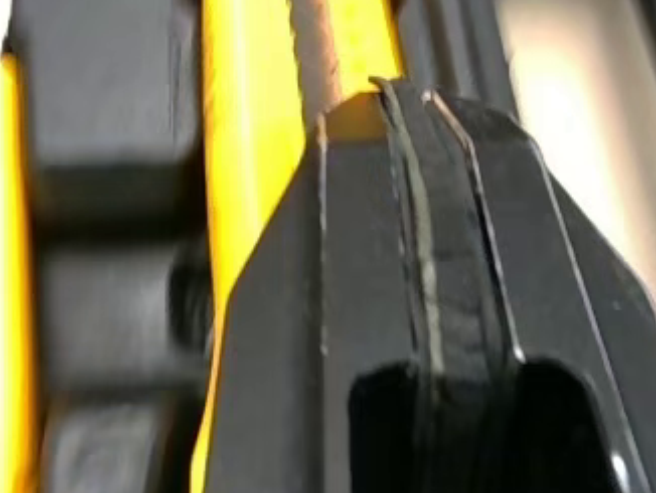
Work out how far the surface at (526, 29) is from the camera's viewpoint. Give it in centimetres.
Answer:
14.0 cm
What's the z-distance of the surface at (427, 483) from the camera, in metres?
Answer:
0.061 m
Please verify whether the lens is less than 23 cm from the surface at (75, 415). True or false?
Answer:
True
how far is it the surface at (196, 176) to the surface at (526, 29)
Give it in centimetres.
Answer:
6.9 cm
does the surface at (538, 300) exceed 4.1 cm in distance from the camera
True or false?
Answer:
True
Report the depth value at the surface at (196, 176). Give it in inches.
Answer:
4.3 in
